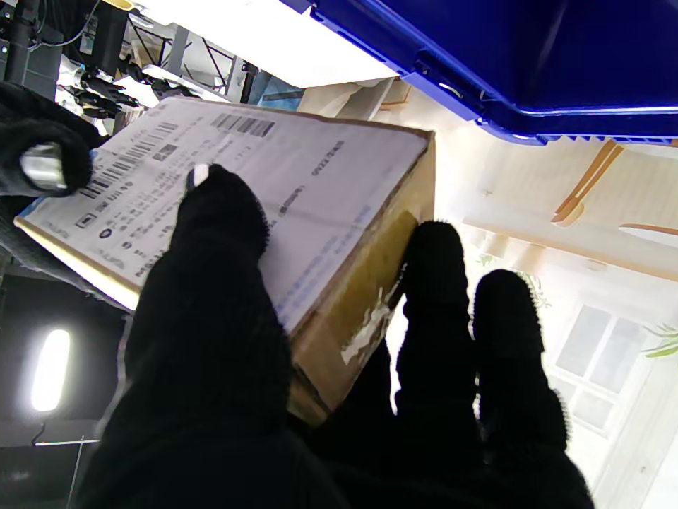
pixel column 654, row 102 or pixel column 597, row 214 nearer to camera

pixel column 654, row 102

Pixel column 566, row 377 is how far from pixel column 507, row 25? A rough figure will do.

I'd say 45 cm.

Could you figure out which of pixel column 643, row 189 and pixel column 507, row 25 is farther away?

That would be pixel column 643, row 189.

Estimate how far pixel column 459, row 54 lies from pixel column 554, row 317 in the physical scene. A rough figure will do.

44 cm or so.

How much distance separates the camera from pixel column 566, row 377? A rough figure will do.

50 cm.

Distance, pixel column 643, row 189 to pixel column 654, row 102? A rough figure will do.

That's roughly 42 cm.

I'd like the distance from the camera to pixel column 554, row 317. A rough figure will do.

It's about 54 cm away.

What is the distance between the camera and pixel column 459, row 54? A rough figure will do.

The depth is 24 cm.

